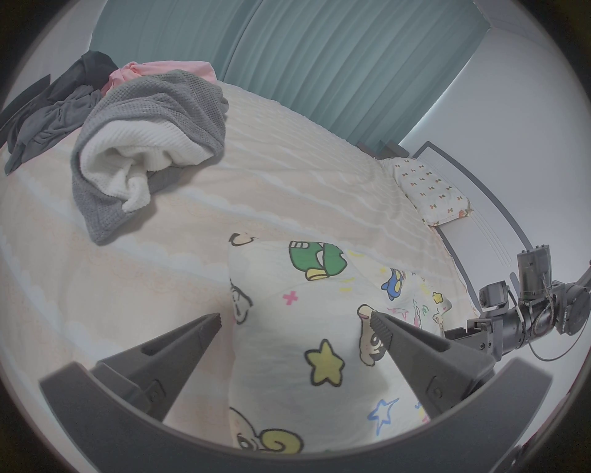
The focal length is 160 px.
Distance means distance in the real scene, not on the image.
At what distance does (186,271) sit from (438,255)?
0.740 m

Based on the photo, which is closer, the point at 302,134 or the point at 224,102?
the point at 224,102

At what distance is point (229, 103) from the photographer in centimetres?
40.8

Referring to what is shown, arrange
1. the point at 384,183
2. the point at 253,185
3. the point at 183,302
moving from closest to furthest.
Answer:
the point at 183,302 < the point at 253,185 < the point at 384,183

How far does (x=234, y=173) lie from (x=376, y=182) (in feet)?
1.843

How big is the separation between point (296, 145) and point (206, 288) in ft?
1.345

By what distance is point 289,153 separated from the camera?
1.069 ft

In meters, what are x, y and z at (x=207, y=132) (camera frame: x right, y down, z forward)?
(-0.102, -0.120, 0.151)

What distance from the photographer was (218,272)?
0.114 meters

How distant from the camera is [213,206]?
5.88 inches

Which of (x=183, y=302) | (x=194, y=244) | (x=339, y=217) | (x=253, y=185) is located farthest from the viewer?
(x=339, y=217)

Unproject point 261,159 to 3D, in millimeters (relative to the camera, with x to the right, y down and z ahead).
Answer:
(-57, -129, 249)

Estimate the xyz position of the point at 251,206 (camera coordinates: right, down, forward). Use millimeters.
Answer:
(-49, -34, 174)

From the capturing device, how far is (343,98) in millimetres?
1016

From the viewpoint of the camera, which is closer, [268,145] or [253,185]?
[253,185]

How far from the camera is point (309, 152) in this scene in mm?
398

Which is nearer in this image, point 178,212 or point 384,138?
point 178,212

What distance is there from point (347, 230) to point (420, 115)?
1.884 meters

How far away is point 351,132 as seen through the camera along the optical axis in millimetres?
1286

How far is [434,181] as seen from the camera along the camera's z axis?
2.737ft

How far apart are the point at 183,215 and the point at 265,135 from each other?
302 mm

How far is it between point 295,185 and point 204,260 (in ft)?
0.581

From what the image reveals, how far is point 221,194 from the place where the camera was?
0.164 metres
